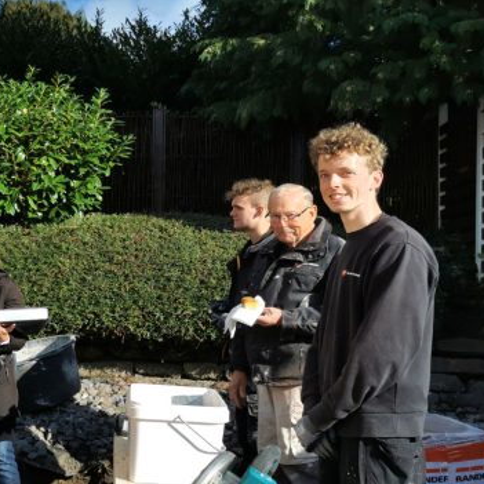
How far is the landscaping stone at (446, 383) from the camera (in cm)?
735.2
